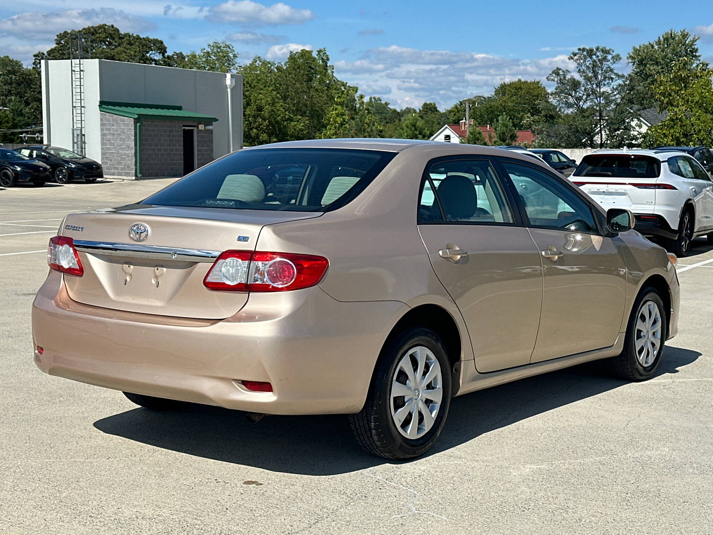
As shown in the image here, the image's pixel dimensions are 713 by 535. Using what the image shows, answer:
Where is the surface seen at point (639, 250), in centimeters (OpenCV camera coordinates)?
(200, -12, 661)

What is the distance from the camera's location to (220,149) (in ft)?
162

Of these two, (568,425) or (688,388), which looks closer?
(568,425)

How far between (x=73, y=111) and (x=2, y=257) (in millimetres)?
31032

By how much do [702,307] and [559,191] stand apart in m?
4.88

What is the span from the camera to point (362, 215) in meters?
4.65

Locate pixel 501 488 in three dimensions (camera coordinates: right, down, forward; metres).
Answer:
(0.68, 1.05, 4.43)

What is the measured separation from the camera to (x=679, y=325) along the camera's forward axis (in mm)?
9141

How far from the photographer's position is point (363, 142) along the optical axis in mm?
5516

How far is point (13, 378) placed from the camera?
6.41 metres

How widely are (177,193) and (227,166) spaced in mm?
419

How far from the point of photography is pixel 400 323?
4.73 meters

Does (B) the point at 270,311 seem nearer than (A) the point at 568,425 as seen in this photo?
Yes

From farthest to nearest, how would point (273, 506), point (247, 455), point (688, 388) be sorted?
point (688, 388)
point (247, 455)
point (273, 506)

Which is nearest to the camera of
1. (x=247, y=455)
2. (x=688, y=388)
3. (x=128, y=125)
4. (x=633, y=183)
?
(x=247, y=455)

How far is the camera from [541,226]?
5793 mm

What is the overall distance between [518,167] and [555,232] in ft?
1.54

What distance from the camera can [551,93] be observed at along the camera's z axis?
3068 inches

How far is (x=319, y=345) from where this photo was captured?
169 inches

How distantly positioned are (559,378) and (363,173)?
2.77 metres

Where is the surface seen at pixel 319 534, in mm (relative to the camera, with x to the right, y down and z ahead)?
(-152, 1091, 3820)

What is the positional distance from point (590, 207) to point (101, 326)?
3.42 metres

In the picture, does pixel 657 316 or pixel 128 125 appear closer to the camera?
pixel 657 316
